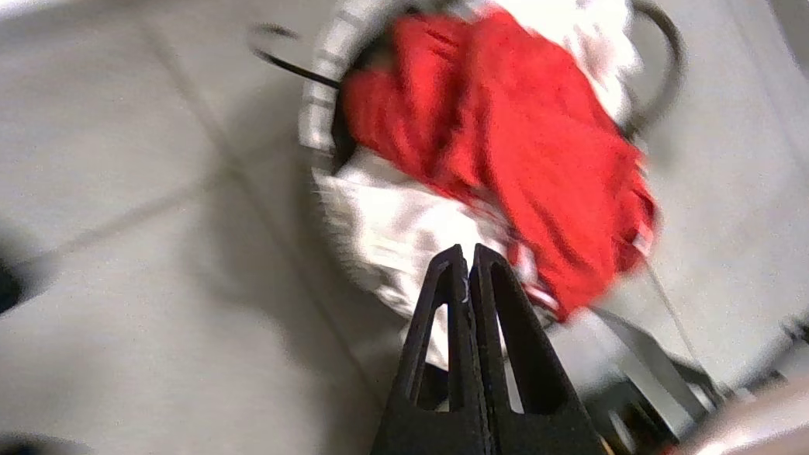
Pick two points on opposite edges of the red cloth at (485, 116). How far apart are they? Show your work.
Physical span ≈ 35.7 cm
Edge pixels: (392, 35), (638, 251)
Span in the image = √((638 − 392)² + (251 − 35)²) = 327 px
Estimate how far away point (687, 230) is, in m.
1.17
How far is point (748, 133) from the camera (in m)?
1.27
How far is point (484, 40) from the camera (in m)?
0.46
